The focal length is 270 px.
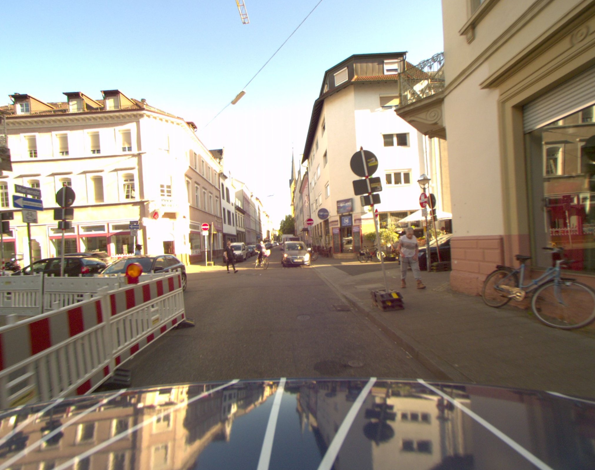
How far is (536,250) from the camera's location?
4.62m

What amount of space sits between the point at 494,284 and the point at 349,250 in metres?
16.9

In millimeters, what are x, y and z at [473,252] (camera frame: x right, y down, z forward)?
(3571, 373, 5648)

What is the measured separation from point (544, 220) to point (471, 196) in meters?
1.24

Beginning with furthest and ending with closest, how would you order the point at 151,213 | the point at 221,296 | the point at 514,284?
the point at 151,213, the point at 221,296, the point at 514,284

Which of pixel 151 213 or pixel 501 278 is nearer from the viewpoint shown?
pixel 501 278

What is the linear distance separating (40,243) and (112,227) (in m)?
5.29

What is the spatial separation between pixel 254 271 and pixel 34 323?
10343 millimetres

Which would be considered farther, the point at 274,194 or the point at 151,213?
the point at 274,194

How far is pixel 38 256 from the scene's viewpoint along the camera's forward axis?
61.9 feet

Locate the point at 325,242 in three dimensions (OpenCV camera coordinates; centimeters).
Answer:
(254, 77, 2528)

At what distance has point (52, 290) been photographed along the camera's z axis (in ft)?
18.2

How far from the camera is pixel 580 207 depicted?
5064mm

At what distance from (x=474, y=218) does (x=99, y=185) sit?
23.0 metres

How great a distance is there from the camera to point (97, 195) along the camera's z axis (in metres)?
19.1

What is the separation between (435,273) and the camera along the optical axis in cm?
1016

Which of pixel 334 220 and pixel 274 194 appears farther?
pixel 274 194

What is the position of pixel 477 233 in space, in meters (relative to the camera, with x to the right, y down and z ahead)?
(3.62, -0.02, 5.61)

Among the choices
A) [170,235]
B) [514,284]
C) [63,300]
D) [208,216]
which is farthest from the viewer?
[208,216]

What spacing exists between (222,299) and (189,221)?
52.8 feet

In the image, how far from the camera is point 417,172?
20202mm

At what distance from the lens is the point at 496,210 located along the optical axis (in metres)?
5.09

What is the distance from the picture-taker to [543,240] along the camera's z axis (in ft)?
15.6
